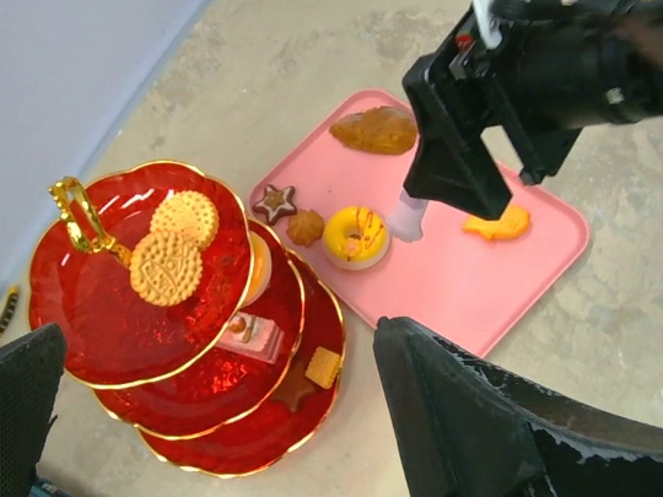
Input: in terms of distance from the camera, is the pink tray @ 452,280 farther or closer than the round dotted biscuit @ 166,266?
Output: farther
Input: To put the red translucent stand @ 184,389 where the doughnut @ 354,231 is, should it go right or left in the photo?
Output: right
Input: For the round dotted biscuit to end up at the doughnut, does it shift right or left?
Output: right
Input: Does forward motion of 5.8 inches put the gripper's fingertips on the near side of the point level with the doughnut?
Output: yes
Input: Image-space vertical direction needed to move the pink tray @ 452,280 onto the red translucent stand @ 184,389: up or down?
Output: down
Input: With the pink tray @ 452,280 as the goal, is the required motion of the red translucent stand @ 184,389 to the left or to the right in the image?
Output: right
Input: relative to the doughnut, is the red translucent stand @ 184,389 down or up in the photo
Output: down
Input: After the gripper moves 2 inches in its pointing direction, are the fingertips short of the point level with the red translucent stand @ 184,389?
Output: yes
